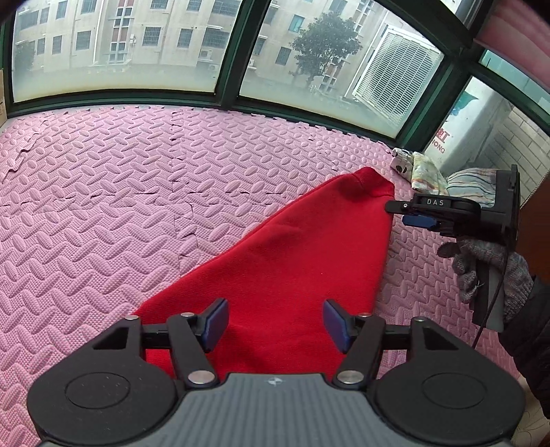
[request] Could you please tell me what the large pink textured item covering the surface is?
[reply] A padded mat
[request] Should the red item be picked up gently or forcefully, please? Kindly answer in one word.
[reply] Gently
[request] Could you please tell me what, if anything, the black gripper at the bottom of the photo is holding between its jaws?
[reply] Apparently the red fabric-like item
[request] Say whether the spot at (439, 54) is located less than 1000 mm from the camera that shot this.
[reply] Yes
